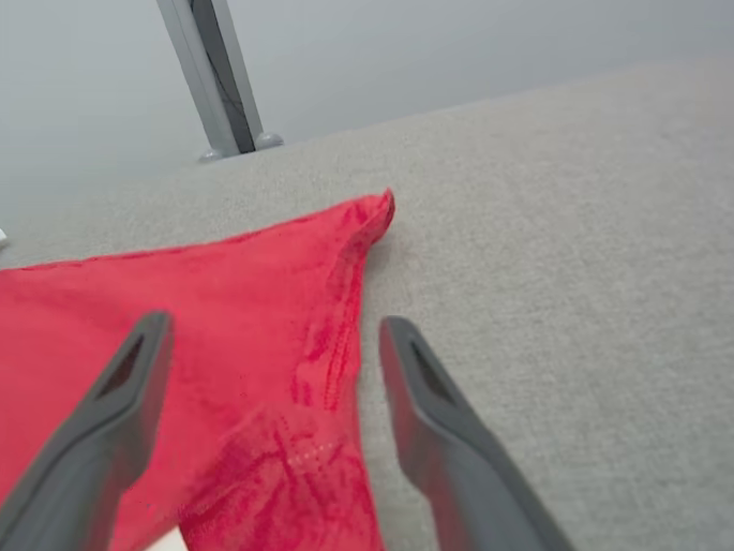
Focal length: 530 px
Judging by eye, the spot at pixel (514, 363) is 19.6 cm from the camera.
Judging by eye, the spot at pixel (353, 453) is 15.1 cm from the camera.
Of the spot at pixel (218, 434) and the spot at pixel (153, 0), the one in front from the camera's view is the spot at pixel (218, 434).
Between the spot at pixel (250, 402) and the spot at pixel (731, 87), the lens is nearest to the spot at pixel (250, 402).
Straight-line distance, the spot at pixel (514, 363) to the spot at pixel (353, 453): 7.5 cm.
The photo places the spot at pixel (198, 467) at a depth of 14.7 cm.
